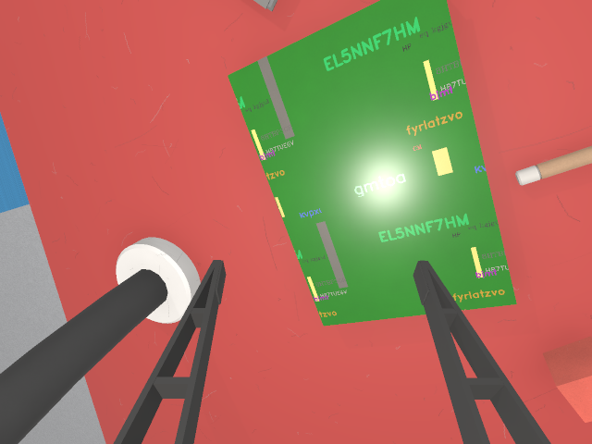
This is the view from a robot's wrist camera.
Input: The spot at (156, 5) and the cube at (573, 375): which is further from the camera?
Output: the spot at (156, 5)
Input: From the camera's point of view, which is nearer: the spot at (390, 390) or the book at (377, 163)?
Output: the book at (377, 163)
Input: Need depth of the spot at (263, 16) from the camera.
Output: 25.1 cm
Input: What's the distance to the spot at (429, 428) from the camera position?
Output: 32.8 cm
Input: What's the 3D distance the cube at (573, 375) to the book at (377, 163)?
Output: 19.2 cm
